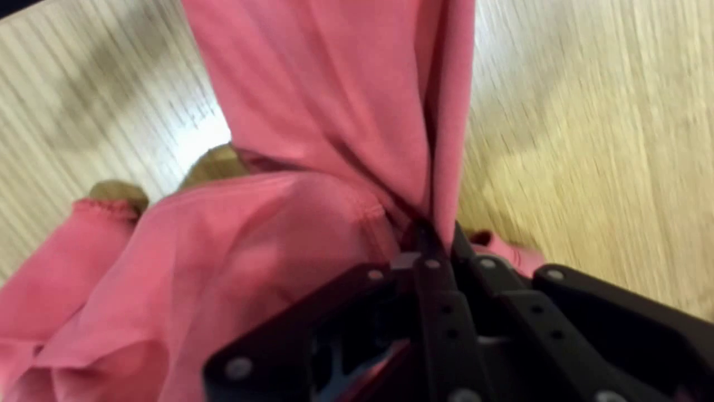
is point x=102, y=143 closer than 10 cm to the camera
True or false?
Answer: False
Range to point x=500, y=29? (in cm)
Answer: 24.3 cm
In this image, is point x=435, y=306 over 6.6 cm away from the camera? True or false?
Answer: True
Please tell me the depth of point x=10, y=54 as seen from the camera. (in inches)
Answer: 8.2 in
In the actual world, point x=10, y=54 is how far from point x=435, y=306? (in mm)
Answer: 246 mm
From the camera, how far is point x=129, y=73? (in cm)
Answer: 21.9 cm
